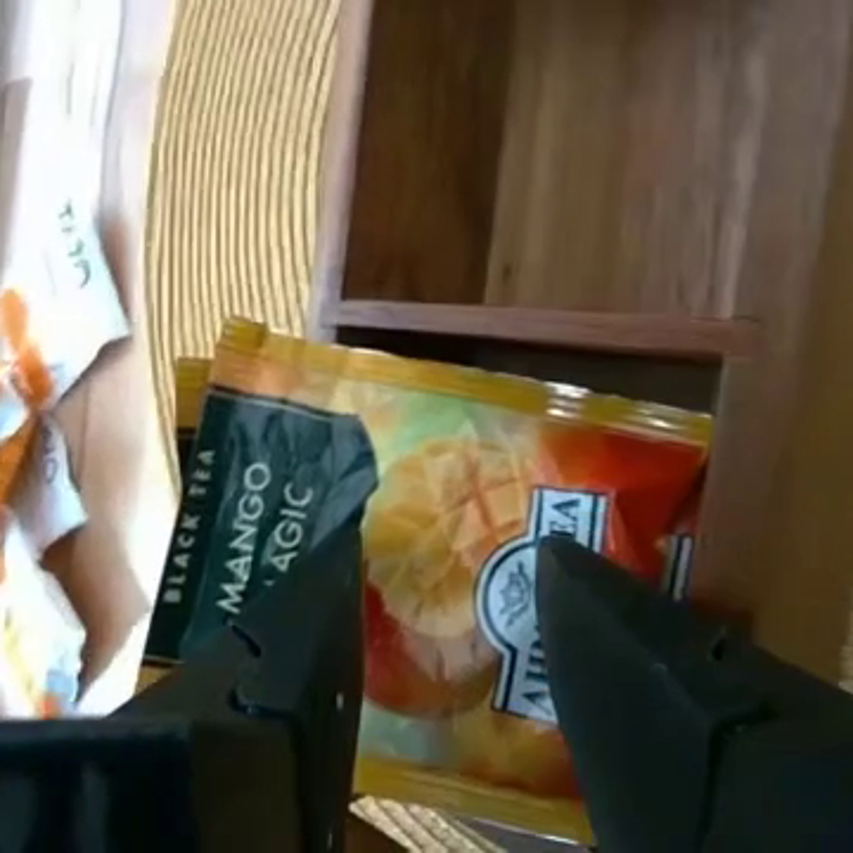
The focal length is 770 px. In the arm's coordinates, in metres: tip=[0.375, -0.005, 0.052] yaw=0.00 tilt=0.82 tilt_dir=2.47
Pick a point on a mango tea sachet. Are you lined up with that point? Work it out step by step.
Mango tea sachet: at (444, 569)
Where the gripper would land, going straight down: (461, 568)
Gap right in the image ≈ 0.000 m
Gap up in the image ≈ 0.000 m
Image right, in the arm's axes = (cos(yaw), sin(yaw)) = (cos(0.00), sin(0.00)) = (1.000, 0.000)
Image up, in the arm's axes = (-sin(yaw), cos(yaw)) = (0.000, 1.000)
Move = gap right × image right + gap up × image up = 0.000 × (1.000, 0.000) + 0.000 × (0.000, 1.000) = (0.000, 0.000) m
Goal = tip + move = (0.375, -0.005) + (0.000, 0.000) = (0.375, -0.005) m
Distance to move = √(0.000² + 0.000²) = 0.000 m
Lined up (within 0.02 m)? 0.000 < 0.02, so yes
